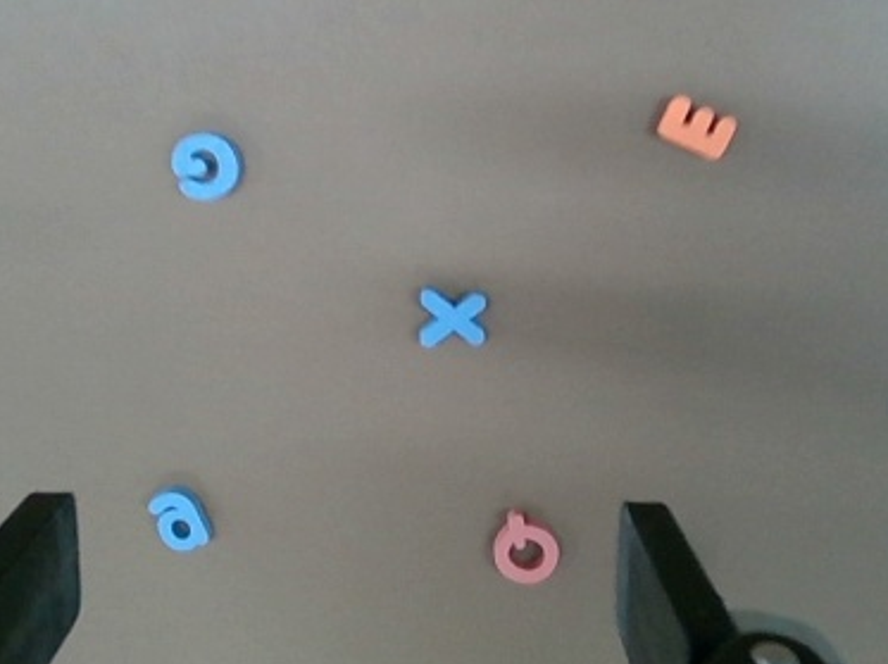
In this image, the curled blue foam letter located at (186, 527) sits on the gripper's left.
